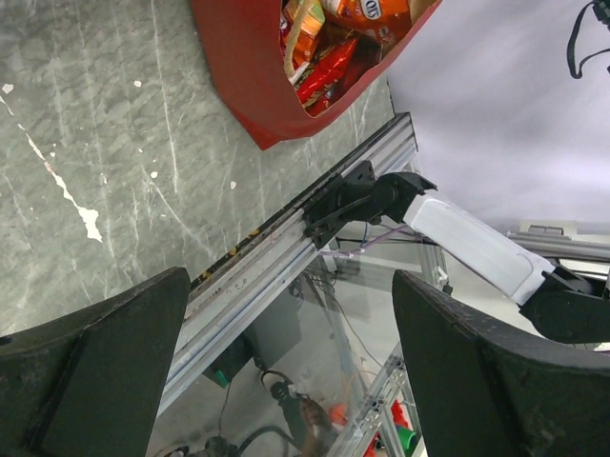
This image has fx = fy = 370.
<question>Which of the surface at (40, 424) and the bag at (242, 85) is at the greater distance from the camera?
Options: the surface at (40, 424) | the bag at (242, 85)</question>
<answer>the bag at (242, 85)</answer>
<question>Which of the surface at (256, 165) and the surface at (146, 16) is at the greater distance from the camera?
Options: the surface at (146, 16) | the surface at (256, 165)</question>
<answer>the surface at (256, 165)</answer>
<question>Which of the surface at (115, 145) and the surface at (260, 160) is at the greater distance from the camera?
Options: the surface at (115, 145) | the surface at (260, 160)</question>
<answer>the surface at (260, 160)</answer>
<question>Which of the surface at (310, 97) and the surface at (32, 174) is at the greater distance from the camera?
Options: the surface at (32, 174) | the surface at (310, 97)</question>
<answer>the surface at (310, 97)</answer>
